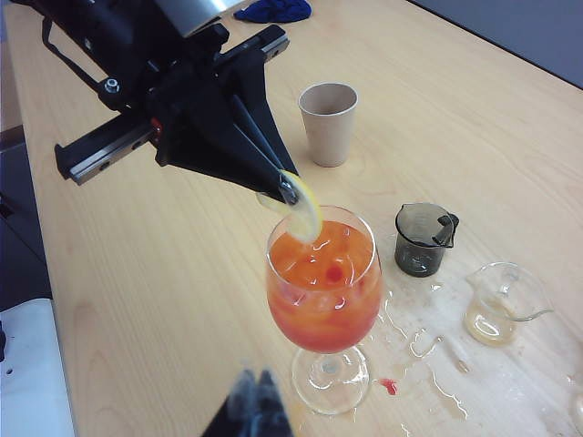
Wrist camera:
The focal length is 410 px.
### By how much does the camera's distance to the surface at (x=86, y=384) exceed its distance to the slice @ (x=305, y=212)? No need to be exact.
165 mm

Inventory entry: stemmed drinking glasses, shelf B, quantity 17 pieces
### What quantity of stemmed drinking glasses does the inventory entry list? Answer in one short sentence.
The entry lists 17 pieces.

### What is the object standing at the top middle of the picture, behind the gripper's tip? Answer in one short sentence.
It is a light brown cup.

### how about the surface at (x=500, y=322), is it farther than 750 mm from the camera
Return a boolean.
false

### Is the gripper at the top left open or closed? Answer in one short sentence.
The gripper is closed on a thin yellow and white slice.

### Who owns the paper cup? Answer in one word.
Unknown

